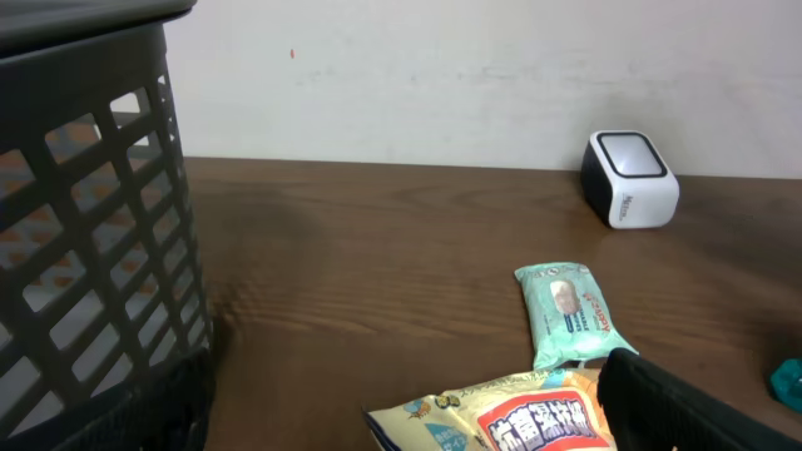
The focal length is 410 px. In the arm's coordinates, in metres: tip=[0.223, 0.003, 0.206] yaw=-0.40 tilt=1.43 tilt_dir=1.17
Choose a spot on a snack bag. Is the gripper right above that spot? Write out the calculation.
Snack bag: at (526, 420)
Going straight down, the gripper lands: below the picture
Error right in the picture ≈ 0.086 m
Error up in the picture ≈ 0.090 m
Picture right, in the arm's axes = (cos(yaw), sin(yaw)) = (cos(-0.40), sin(-0.40)) = (0.921, -0.389)
Picture up, in the arm's axes = (-sin(yaw), cos(yaw)) = (0.389, 0.921)
Move = error right × picture right + error up × picture up = 0.086 × (0.921, -0.389) + 0.090 × (0.389, 0.921) = (0.114, 0.049) m
Goal = tip + move = (0.223, 0.003) + (0.114, 0.049) = (0.337, 0.052) m
Length of the move = √(0.114² + 0.049²) = 0.124 m
Lined up (within 0.02 m)? 0.124 ≥ 0.02, so no
